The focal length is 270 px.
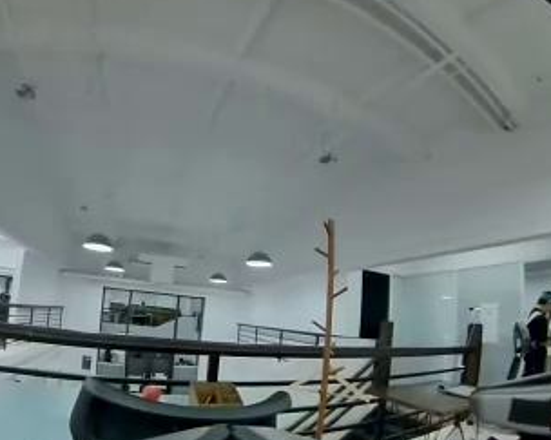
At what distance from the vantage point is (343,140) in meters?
4.07

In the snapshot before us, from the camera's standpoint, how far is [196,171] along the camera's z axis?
473.1 centimetres

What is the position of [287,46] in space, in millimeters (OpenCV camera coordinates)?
(161, -1764, 2714)

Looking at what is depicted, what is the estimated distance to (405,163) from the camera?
4.42 m

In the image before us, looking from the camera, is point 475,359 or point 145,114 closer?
point 475,359

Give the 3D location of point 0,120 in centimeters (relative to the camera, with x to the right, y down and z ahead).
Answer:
(-342.9, -157.8, 257.0)

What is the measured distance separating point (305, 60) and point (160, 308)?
7.14 m

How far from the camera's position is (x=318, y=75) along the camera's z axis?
3.05 metres

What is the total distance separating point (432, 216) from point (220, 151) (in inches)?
128.20

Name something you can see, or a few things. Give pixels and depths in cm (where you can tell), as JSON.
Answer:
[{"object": "black railing", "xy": [100, 344]}, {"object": "wooden coat stand", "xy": [327, 326], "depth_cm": 132.5}]

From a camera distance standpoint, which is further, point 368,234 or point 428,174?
point 368,234

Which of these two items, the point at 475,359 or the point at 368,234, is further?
the point at 368,234

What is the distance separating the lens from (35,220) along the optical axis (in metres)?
4.19

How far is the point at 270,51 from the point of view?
2.78 m

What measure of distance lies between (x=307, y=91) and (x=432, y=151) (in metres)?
2.14

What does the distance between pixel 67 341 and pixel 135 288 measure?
22.699 ft

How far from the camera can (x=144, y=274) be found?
7.38 meters

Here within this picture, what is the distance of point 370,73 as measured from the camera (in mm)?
2962
